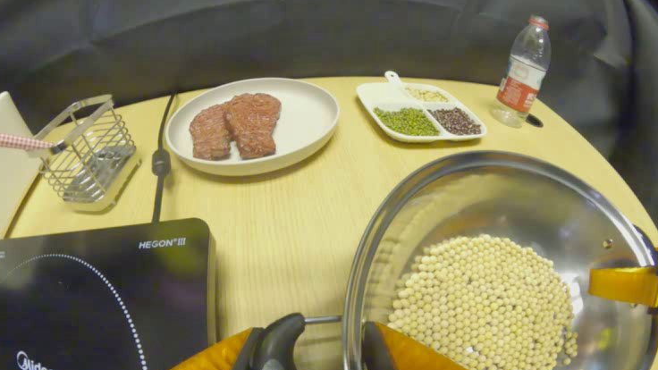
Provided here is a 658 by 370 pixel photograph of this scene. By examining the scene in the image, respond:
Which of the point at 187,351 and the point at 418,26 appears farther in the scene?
the point at 418,26

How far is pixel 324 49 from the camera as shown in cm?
43.6

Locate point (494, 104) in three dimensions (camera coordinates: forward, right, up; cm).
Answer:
(42.1, 29.0, 16.5)

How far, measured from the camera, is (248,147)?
285 mm

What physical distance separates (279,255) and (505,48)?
0.63m

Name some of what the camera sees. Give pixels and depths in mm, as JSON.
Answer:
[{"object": "pot", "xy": [504, 285], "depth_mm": 193}, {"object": "cooktop", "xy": [93, 312], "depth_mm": 113}]

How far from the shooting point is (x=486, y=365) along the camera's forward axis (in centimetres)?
14.2

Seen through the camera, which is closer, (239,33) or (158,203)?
(158,203)

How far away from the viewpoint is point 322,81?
0.46 m

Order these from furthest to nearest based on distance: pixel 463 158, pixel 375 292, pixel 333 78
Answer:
pixel 333 78, pixel 463 158, pixel 375 292

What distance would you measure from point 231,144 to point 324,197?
140mm

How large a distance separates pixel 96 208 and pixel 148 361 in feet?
0.71

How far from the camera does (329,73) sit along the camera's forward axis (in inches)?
18.74

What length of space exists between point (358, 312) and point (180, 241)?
4.82 inches

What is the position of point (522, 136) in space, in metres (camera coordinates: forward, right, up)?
(0.389, 0.321, 0.098)

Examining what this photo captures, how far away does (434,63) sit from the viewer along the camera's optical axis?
1.583ft

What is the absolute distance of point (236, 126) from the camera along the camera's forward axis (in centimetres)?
30.8

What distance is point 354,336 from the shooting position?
0.11m
